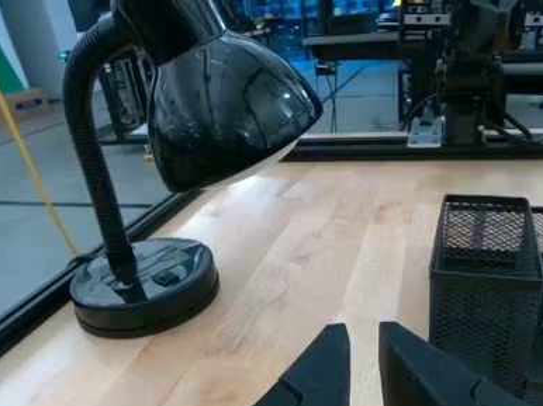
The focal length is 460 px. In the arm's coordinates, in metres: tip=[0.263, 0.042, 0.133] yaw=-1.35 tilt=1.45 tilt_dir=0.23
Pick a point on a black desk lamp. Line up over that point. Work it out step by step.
Black desk lamp: pixel (235, 106)
Spot straight below the gripper: below the picture
Gap right in the picture ≈ -0.060 m
Gap up in the picture ≈ 0.216 m
Picture right, in the arm's axes = (cos(yaw), sin(yaw)) = (cos(-1.35), sin(-1.35)) = (0.219, -0.976)
Picture up, in the arm's axes = (-sin(yaw), cos(yaw)) = (0.976, 0.219)
Move = gap right × picture right + gap up × picture up = -0.060 × (0.219, -0.976) + 0.216 × (0.976, 0.219) = (0.198, 0.106) m
Goal = tip + move = (0.263, 0.042) + (0.198, 0.106) = (0.461, 0.148) m
Length of the move = √(0.198² + 0.106²) = 0.225 m
Lined up to begin with (within 0.02 m)? 0.225 ≥ 0.02, so no
